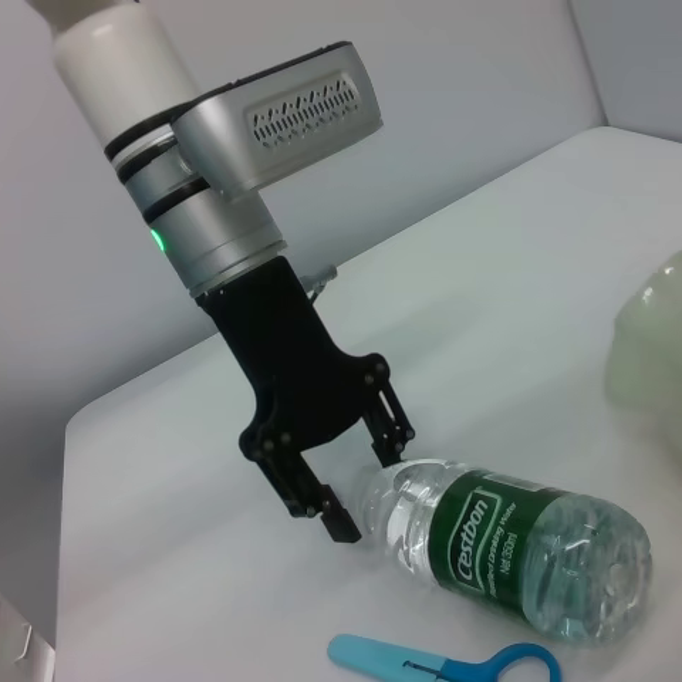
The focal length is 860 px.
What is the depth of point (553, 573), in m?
0.339
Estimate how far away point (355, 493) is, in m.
0.474
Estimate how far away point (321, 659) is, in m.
0.426
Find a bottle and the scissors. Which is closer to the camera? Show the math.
Bottle: at (557, 557), depth ~ 34.0 cm
Scissors: at (361, 659), depth ~ 40.9 cm
Compare the depths: 34.0 < 40.9
Answer: bottle
